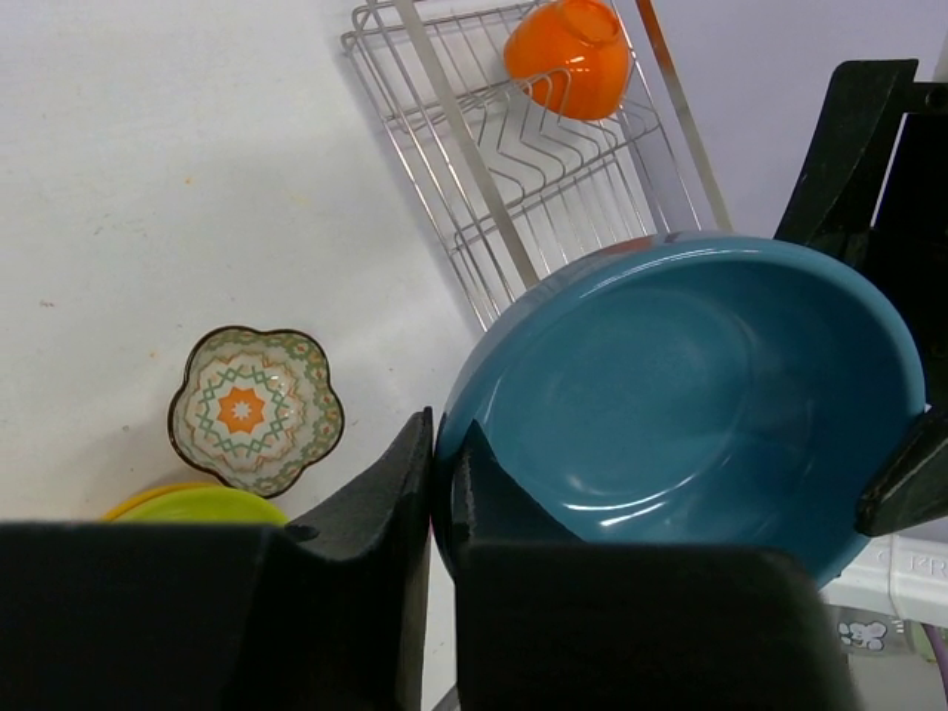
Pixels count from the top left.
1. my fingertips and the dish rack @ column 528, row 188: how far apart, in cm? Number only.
43.6
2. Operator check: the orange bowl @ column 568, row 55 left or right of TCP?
right
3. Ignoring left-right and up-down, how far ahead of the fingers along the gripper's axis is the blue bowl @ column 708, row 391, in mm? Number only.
16
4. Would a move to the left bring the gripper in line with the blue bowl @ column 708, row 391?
no
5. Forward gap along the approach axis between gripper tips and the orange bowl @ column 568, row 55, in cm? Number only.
41.3
